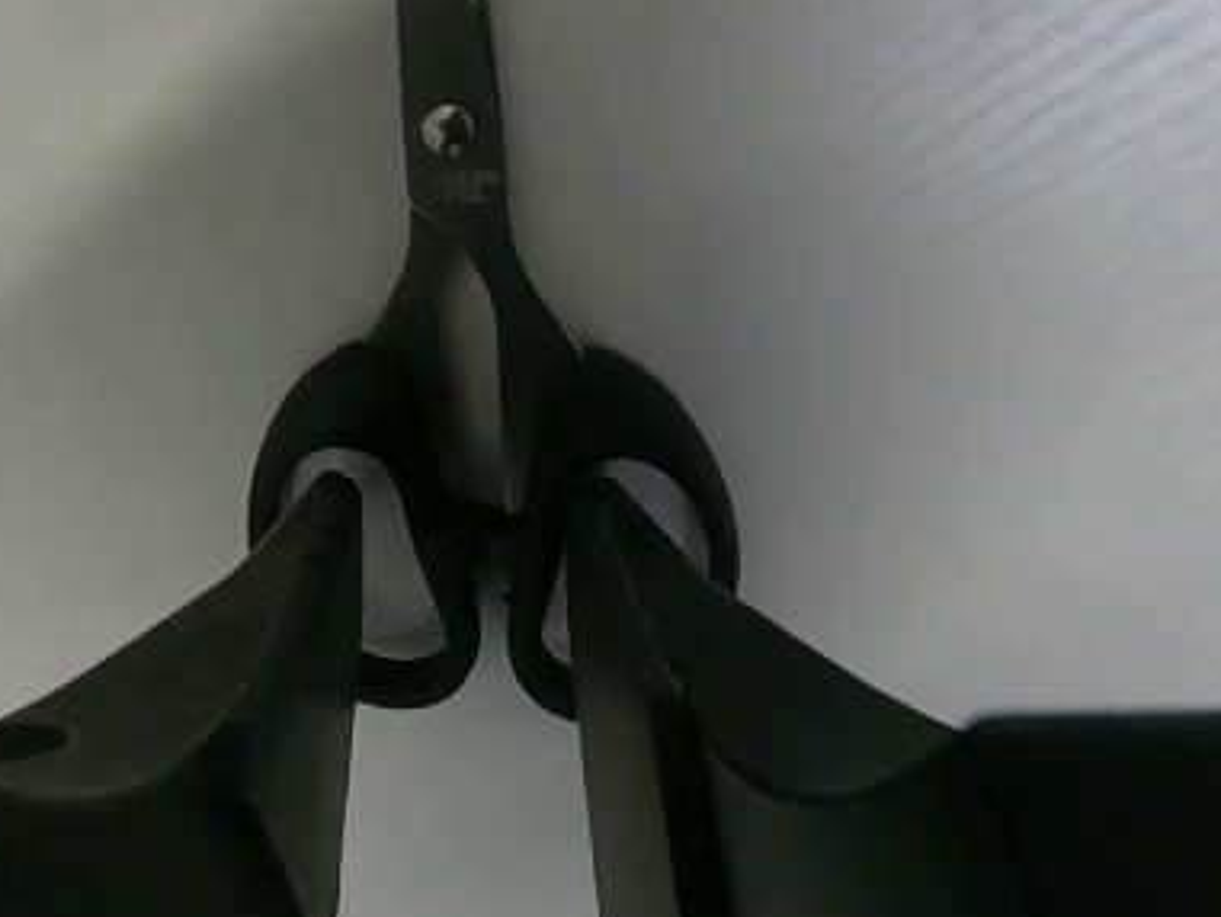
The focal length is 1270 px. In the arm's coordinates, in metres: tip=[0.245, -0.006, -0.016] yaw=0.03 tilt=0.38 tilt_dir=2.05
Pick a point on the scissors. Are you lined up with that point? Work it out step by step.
Scissors: at (581, 412)
Going straight down, the gripper lands at: (463, 504)
Error right in the picture ≈ 0.015 m
Error up in the picture ≈ 0.018 m
Picture right, in the arm's axes = (cos(yaw), sin(yaw)) = (cos(0.03), sin(0.03)) = (1.000, 0.030)
Picture up, in the arm's axes = (-sin(yaw), cos(yaw)) = (-0.030, 1.000)
Move = error right × picture right + error up × picture up = 0.015 × (1.000, 0.030) + 0.018 × (-0.030, 1.000) = (0.014, 0.018) m
New position = tip + move = (0.245, -0.006) + (0.014, 0.018) = (0.259, 0.012) m
Length of the move = √(0.014² + 0.018²) = 0.023 m
Lined up (within 0.02 m)? 0.023 ≥ 0.02, so no
